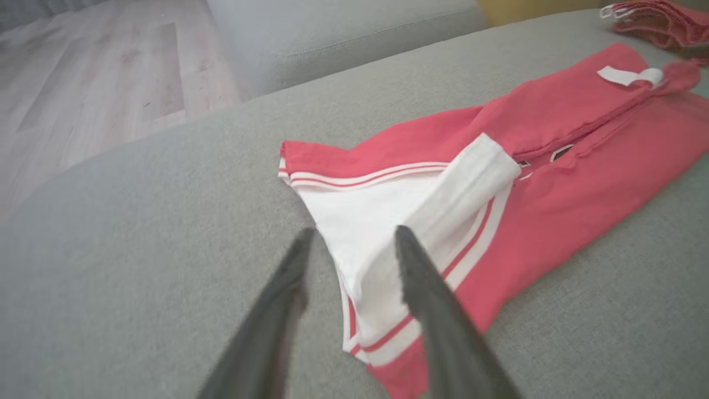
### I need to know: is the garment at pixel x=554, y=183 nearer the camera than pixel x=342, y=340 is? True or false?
False.

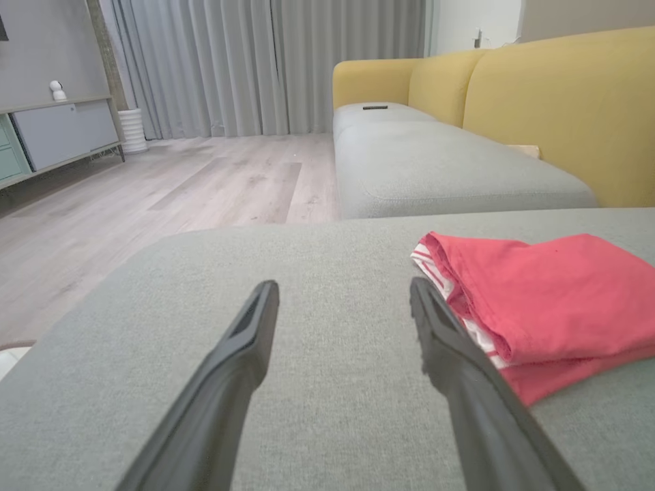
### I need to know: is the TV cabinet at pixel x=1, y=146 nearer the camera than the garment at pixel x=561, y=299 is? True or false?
False.

